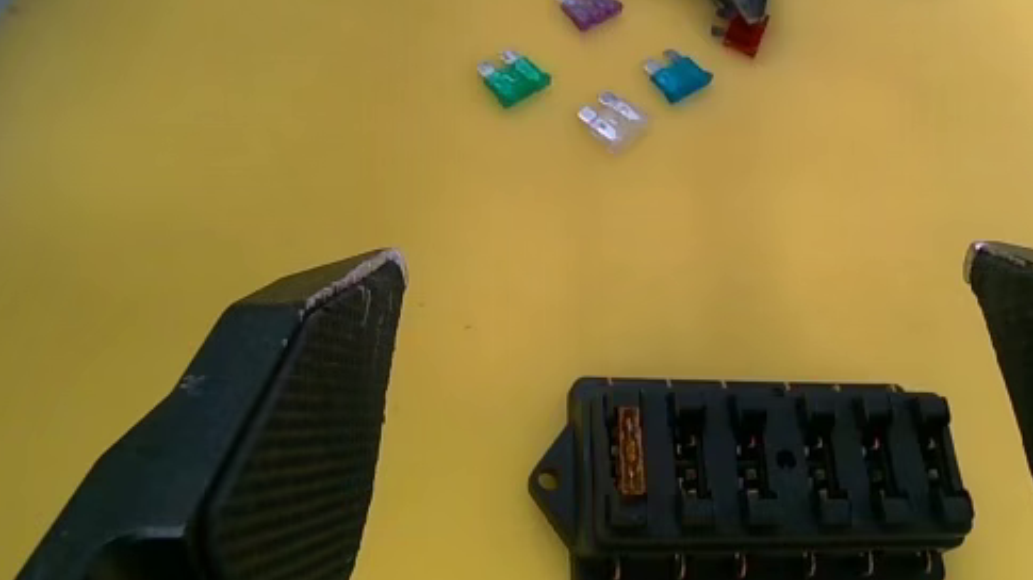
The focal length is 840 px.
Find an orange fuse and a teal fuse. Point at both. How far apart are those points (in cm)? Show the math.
Orange fuse: pixel (625, 450), depth: about 18.5 cm
Teal fuse: pixel (676, 75), depth: about 27.3 cm
Offset in the image plane: about 9.7 cm
Depth offset = 27.3 - 18.5 = 8.8 cm
Straight-line distance = sqrt(offset in the image plane^2 + depth offset^2) = sqrt(9.7^2 + 8.8^2) = 13.1 cm
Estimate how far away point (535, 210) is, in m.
0.239
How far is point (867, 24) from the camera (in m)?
0.306
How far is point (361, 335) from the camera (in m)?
0.089
